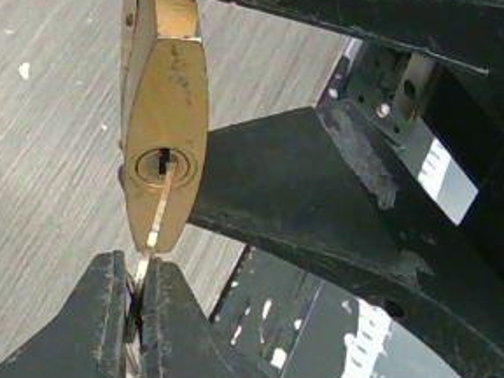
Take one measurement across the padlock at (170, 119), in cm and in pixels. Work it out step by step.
Physical span: about 1.9 cm
Opposite edges: (119, 119), (209, 119)
Span in the image = 209 - 119 = 90 px
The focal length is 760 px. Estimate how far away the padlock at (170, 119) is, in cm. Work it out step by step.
Depth = focal length * physical span / span in the image = 760 * 1.9 / 90 = 16.0 cm
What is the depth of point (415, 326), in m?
0.198
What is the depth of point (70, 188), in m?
0.480
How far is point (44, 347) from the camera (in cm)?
9.6
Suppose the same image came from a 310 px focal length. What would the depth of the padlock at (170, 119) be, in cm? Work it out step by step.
Depth = focal length * physical span / span in the image = 310 * 1.9 / 90 = 6.5 cm
